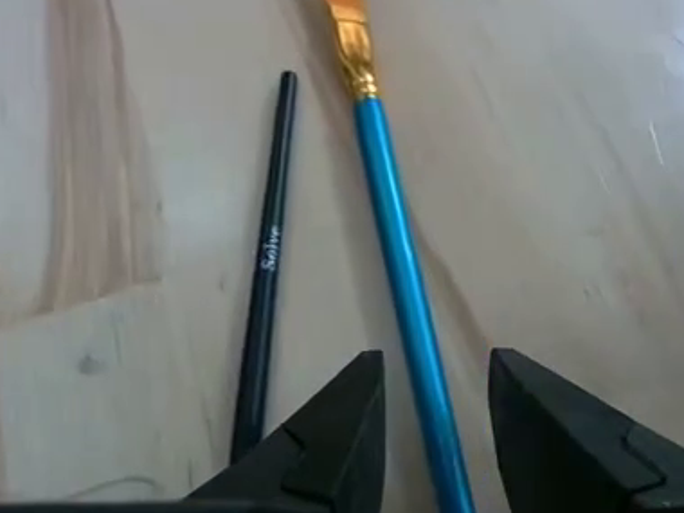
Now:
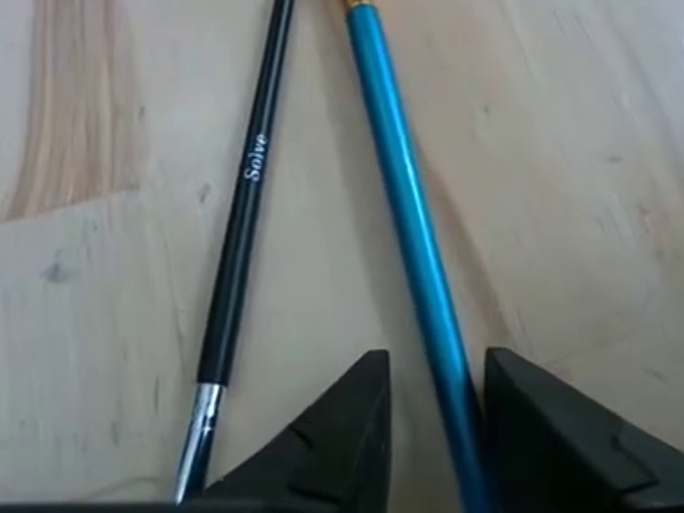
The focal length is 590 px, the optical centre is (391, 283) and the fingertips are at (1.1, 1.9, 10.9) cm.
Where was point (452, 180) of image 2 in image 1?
[453, 264]
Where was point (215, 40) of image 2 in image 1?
[224, 135]
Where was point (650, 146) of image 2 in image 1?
[626, 220]
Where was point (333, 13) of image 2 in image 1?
[336, 106]
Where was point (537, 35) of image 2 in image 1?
[519, 120]
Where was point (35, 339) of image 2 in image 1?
[70, 430]
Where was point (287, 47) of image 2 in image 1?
[292, 140]
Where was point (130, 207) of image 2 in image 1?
[154, 299]
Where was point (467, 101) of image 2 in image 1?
[461, 185]
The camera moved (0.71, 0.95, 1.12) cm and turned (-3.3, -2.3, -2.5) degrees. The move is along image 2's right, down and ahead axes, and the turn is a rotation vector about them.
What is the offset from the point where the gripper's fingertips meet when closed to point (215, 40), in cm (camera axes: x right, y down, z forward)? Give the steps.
Match in image 1: (224, 135)
Lens distortion: small
Without the rotation = (224, 135) rotated by (3.3, 2.3, 2.5) degrees = (254, 93)
Parallax in y = 93 − 40 = 53 px
Pixels from centre = 93 − 283 = -190 px
Depth = (focal length × move down − pixels from centre × move ahead) ÷ parallax = (590 × 0.95 − (-190) × 1.12) ÷ 53 = (560.5 − (-212.8)) ÷ 53 = 773.3 ÷ 53 = 14.6 cm
Right of the camera = (x − centre x) × depth ÷ focal length = (215 − 391) × 14.6 ÷ 590 = -4.4 cm
Down from the camera = (y − centre y) × depth ÷ focal length = (40 − 283) × 14.6 ÷ 590 = -6.0 cm
From the fingertips = (right, down, depth) − fingertips = (-4.4, -6.0, 14.6) − (1.1, 1.9, 10.9) = (-5.5, -7.9, 3.7) cm
Is that point where the fingertips would close? no
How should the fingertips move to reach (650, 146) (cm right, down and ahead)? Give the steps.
Match in image 1: (626, 220)
Lens distortion: small
Without the rotation = (626, 220) rotated by (3.3, 2.3, 2.5) degrees = (659, 195)
Parallax in y = 195 − 146 = 49 px
Pixels from centre = 195 − 283 = -88 px
Depth = (focal length × move down − pixels from centre × move ahead) ÷ parallax = (590 × 0.95 − (-88) × 1.12) ÷ 49 = (560.5 − (-98.56)) ÷ 49 = 659.06 ÷ 49 = 13.5 cm
Right of the camera = (x − centre x) × depth ÷ focal length = (650 − 391) × 13.5 ÷ 590 = 5.9 cm
Down from the camera = (y − centre y) × depth ÷ focal length = (146 − 283) × 13.5 ÷ 590 = -3.1 cm
From the fingertips = (right, down, depth) − fingertips = (5.9, -3.1, 13.5) − (1.1, 1.9, 10.9) = (4.8, -5.0, 2.6) cm
Is that point where the fingertips would close? no
